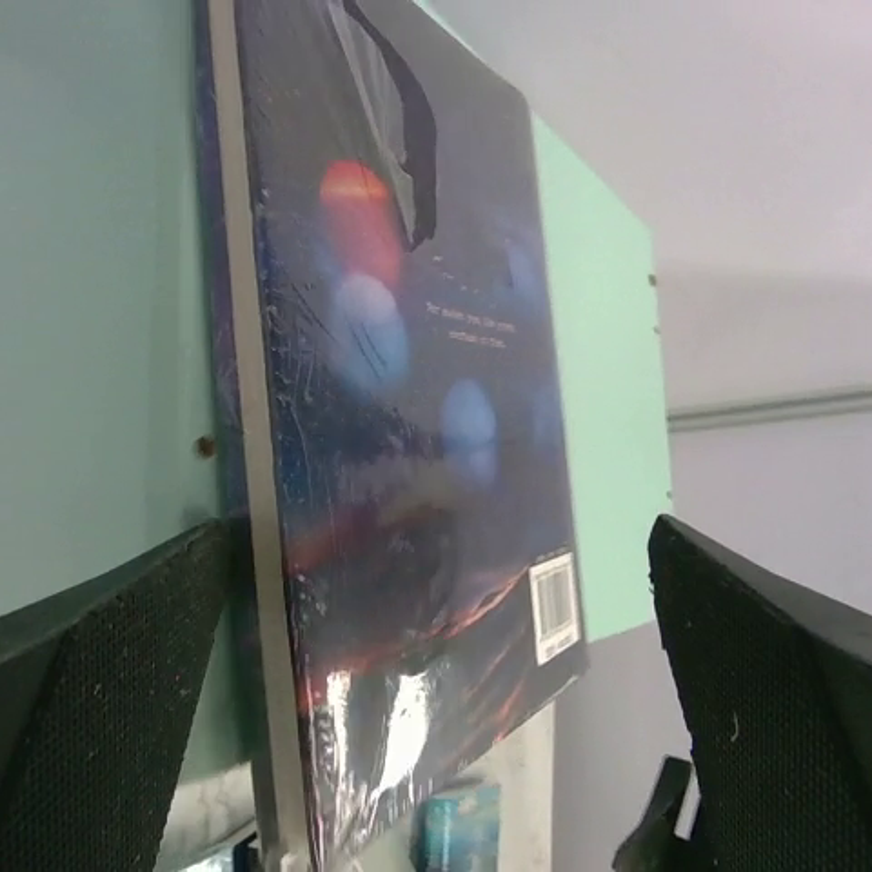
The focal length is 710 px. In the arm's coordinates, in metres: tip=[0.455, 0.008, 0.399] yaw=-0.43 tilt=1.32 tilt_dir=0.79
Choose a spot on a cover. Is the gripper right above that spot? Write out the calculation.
Cover: pixel (386, 364)
Going straight down, the gripper lands at: (354, 535)
Gap right in the picture ~ 0.008 m
Gap up in the picture ~ 0.043 m
Picture right, in the arm's axes = (cos(yaw), sin(yaw)) = (cos(-0.43), sin(-0.43)) = (0.909, -0.417)
Picture up, in the arm's axes = (-sin(yaw), cos(yaw)) = (0.417, 0.909)
Move = gap right * picture right + gap up * picture up = 0.008 * (0.909, -0.417) + 0.043 * (0.417, 0.909) = (0.025, 0.036) m
New position = tip + move = (0.455, 0.008) + (0.025, 0.036) = (0.480, 0.044) m
Distance to move = sqrt(0.025**2 + 0.036**2) = 0.044 m
Lined up (within 0.02 m)? 0.044 >= 0.02, so no
